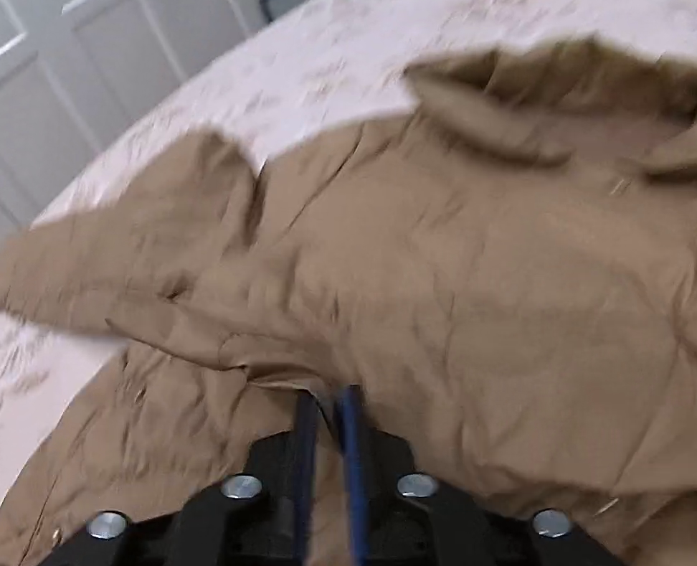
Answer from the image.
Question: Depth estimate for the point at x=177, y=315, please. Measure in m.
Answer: 0.242 meters

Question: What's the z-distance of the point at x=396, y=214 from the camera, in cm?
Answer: 25.8 centimeters

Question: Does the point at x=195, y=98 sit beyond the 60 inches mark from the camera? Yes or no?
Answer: No

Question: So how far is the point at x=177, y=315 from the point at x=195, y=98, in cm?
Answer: 52.2 centimeters

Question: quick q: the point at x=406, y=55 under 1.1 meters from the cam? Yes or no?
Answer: Yes

